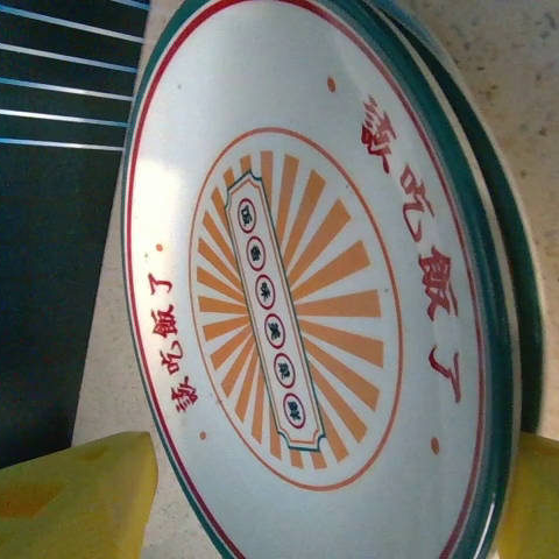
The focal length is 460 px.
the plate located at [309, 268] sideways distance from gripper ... Left by 0.002 metres
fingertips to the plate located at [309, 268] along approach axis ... 0.066 metres
